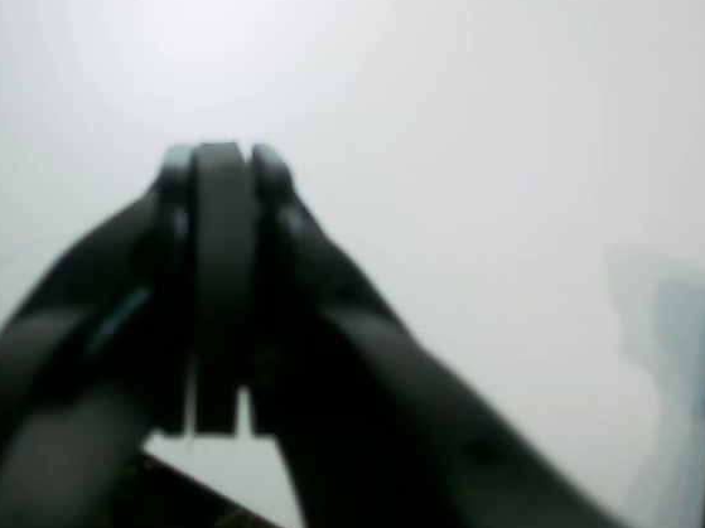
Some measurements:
the spot at pixel (173, 93) vs the spot at pixel (402, 52) nearer camera = The spot at pixel (173, 93).
true distance the spot at pixel (537, 397) to the spot at pixel (173, 93) = 17 cm.
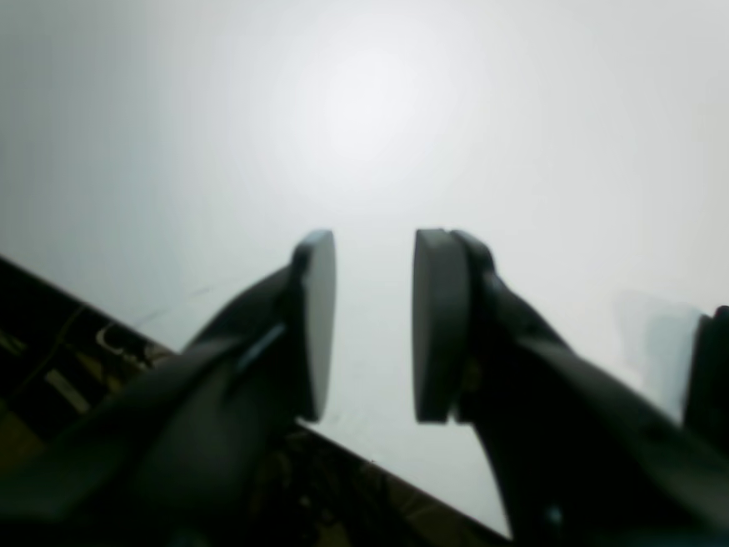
the spot at pixel (514, 32) vs the spot at pixel (23, 4) nearer camera = The spot at pixel (23, 4).
true distance the spot at pixel (23, 4) to the spot at pixel (572, 171) = 26 cm.
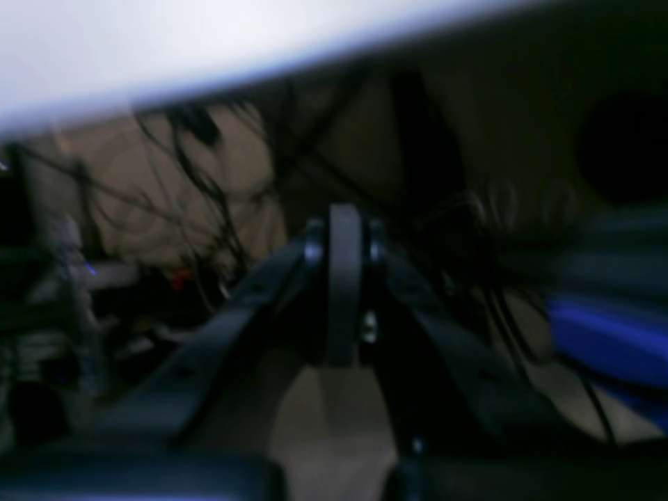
the spot at pixel (322, 407) vs the spot at pixel (509, 196) nearer camera = The spot at pixel (509, 196).
true distance the spot at pixel (396, 281) to the spot at pixel (267, 303) = 3 cm.
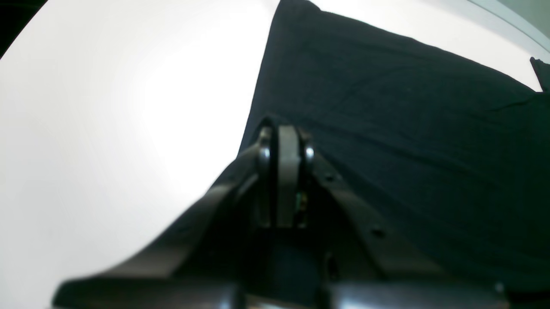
the spot at pixel (479, 16) vs the spot at pixel (533, 222) nearer camera = The spot at pixel (533, 222).
true distance the spot at pixel (479, 16) to the spot at pixel (533, 222) = 33 cm.
